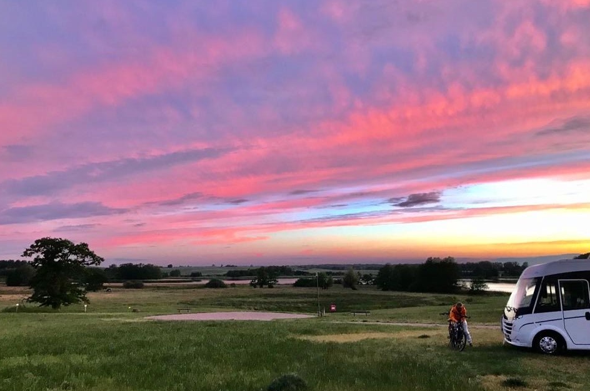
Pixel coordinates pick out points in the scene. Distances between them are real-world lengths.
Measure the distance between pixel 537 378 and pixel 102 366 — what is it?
12649mm

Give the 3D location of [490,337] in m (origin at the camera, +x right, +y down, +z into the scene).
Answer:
(9.78, 7.10, 23.24)

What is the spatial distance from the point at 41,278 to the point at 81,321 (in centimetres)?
2278

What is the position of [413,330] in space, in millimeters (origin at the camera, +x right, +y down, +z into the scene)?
(7564, 8614, 29671)

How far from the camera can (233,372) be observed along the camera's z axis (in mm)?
13102

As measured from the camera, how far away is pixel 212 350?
18.0 meters

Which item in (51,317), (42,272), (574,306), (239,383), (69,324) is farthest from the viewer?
(42,272)

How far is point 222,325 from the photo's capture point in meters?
31.5

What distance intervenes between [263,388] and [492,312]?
124ft

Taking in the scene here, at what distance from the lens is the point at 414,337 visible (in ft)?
78.8

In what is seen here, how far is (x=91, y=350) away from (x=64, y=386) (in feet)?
24.8

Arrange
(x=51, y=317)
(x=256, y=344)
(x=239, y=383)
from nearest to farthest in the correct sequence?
(x=239, y=383) → (x=256, y=344) → (x=51, y=317)

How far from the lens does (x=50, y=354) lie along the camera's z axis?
17.1 metres

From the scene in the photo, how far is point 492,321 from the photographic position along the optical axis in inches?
1393

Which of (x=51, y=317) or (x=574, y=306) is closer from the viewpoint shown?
(x=574, y=306)

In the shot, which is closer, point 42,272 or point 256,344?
point 256,344

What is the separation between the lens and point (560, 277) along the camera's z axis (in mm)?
17312

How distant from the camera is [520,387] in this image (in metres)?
11.7

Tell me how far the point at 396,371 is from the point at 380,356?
3.60m

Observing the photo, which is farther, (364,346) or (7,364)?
(364,346)

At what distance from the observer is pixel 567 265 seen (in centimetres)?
1746

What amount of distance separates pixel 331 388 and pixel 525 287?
1112 cm

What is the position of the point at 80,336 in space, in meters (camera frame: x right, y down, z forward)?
(-10.84, 7.11, 23.11)
